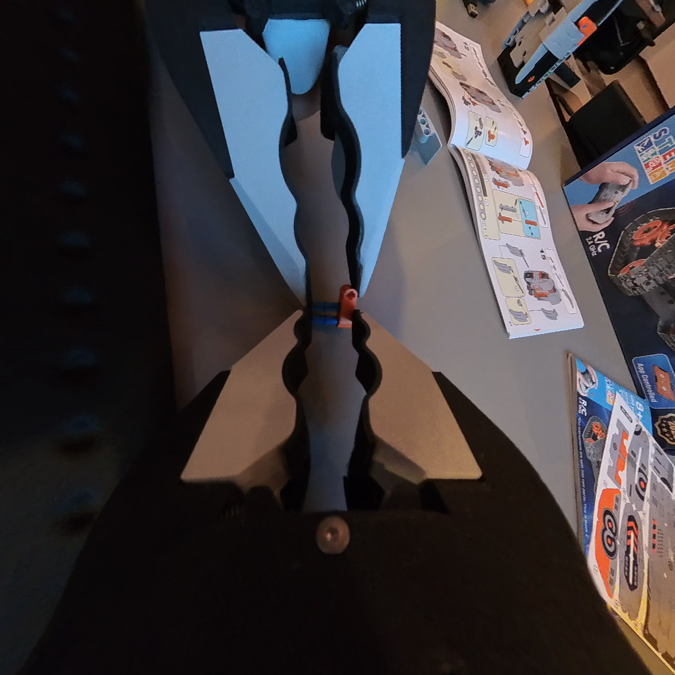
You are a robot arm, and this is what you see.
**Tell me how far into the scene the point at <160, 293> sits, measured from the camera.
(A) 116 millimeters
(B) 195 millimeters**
(A)

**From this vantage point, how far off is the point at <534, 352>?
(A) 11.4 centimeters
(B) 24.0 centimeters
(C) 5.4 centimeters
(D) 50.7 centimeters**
(B)

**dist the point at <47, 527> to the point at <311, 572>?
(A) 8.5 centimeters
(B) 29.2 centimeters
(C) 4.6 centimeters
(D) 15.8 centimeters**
(A)

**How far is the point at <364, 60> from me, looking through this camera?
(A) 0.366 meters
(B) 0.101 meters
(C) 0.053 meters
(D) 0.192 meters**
(B)

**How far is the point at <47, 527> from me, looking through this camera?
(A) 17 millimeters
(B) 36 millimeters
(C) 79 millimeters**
(C)

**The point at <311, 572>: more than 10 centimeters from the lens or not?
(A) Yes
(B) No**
(B)

